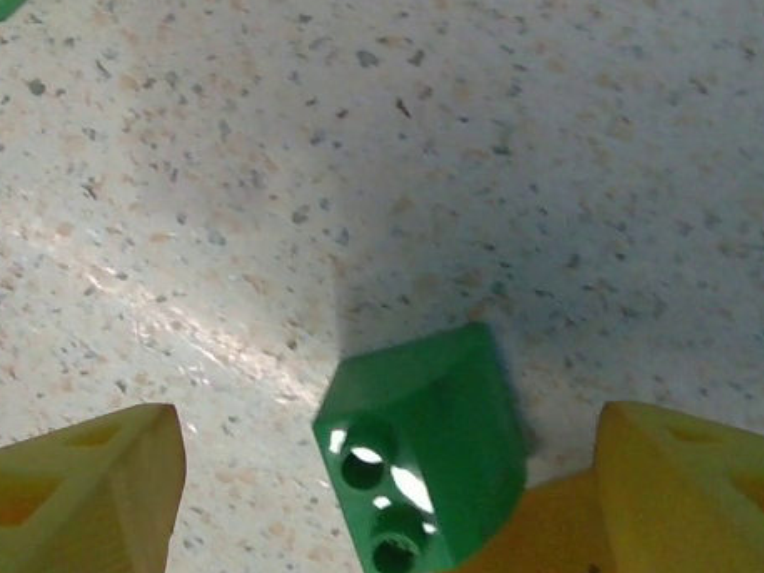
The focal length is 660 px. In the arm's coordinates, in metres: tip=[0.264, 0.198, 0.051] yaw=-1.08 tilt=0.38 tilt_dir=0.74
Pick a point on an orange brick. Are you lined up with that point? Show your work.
Orange brick: pixel (534, 547)
Going straight down, the gripper lands at: (396, 393)
Gap right in the image ≈ 0.026 m
Gap up in the image ≈ -0.039 m
Image right, in the arm's axes = (cos(yaw), sin(yaw)) = (cos(-1.08), sin(-1.08)) = (0.471, -0.882)
Image up, in the arm's axes = (-sin(yaw), cos(yaw)) = (0.882, 0.471)
Move = gap right × image right + gap up × image up = 0.026 × (0.471, -0.882) + (-0.039) × (0.882, 0.471) = (-0.022, -0.041) m
New position = tip + move = (0.264, 0.198) + (-0.022, -0.041) = (0.242, 0.157) m
Distance to move = √((-0.022)² + (-0.041)²) = 0.047 m
Lined up (within 0.02 m)? 0.047 ≥ 0.02, so no
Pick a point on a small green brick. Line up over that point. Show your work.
Small green brick: pixel (417, 455)
Going straight down, the gripper lands at: (396, 393)
Gap right in the image ≈ 0.003 m
Gap up in the image ≈ -0.009 m
Image right, in the arm's axes = (cos(yaw), sin(yaw)) = (cos(-1.08), sin(-1.08)) = (0.471, -0.882)
Image up, in the arm's axes = (-sin(yaw), cos(yaw)) = (0.882, 0.471)
Move = gap right × image right + gap up × image up = 0.003 × (0.471, -0.882) + (-0.009) × (0.882, 0.471) = (-0.007, -0.007) m
New position = tip + move = (0.264, 0.198) + (-0.007, -0.007) = (0.257, 0.191) m
Distance to move = √((-0.007)² + (-0.007)²) = 0.010 m
Already lined up (within 0.02 m)? 0.010 < 0.02, so yes
